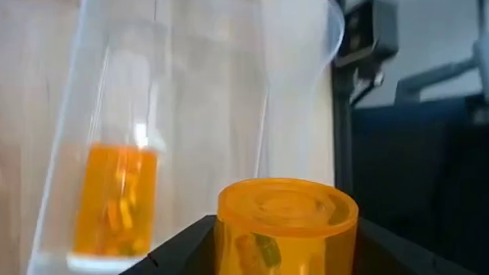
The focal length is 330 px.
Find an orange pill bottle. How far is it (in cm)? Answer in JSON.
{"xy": [282, 258], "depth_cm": 7.5}
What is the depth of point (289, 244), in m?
0.074
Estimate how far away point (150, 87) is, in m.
0.227
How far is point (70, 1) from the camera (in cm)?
20.8
